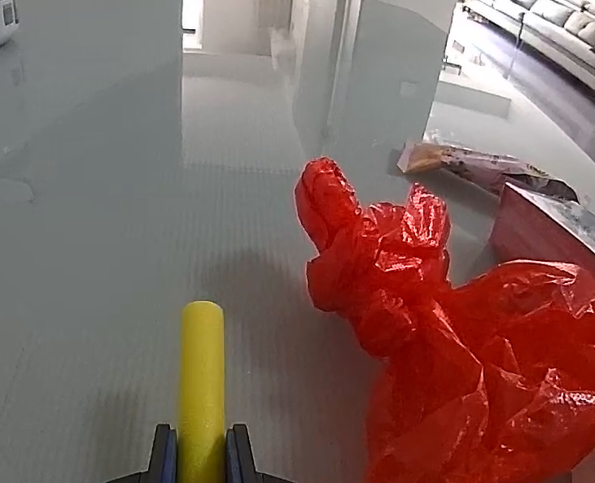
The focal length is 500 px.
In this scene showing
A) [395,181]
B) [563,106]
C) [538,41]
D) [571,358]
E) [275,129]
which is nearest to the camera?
[571,358]

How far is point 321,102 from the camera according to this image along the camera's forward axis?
39.4cm

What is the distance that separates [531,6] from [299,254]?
6.48 metres

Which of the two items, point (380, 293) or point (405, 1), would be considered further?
point (405, 1)

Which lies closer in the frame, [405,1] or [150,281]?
[150,281]

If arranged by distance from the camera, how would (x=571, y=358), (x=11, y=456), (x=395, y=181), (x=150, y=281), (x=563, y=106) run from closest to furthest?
(x=571, y=358) < (x=11, y=456) < (x=150, y=281) < (x=395, y=181) < (x=563, y=106)

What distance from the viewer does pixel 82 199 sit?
244 millimetres

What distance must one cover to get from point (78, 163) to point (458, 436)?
0.836ft

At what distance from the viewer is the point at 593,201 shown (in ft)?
1.19

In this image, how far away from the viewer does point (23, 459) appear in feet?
0.42

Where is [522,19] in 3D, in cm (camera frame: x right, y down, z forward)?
(264.5, -256.6, 488.6)

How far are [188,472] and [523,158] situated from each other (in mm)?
378

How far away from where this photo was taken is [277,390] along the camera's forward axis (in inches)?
6.75

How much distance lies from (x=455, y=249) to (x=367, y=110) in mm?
175

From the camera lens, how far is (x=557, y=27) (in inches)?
172.62

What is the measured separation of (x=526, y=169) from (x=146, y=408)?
25.9 centimetres

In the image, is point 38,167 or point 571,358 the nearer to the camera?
point 571,358

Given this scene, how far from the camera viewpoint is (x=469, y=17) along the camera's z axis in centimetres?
566.0

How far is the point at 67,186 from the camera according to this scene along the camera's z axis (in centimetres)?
25.2

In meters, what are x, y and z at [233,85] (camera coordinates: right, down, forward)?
(-0.049, -0.130, 0.400)

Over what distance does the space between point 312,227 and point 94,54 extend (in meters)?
0.37

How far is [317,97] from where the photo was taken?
402 millimetres

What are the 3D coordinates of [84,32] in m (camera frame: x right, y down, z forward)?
(-0.235, -0.256, 0.513)
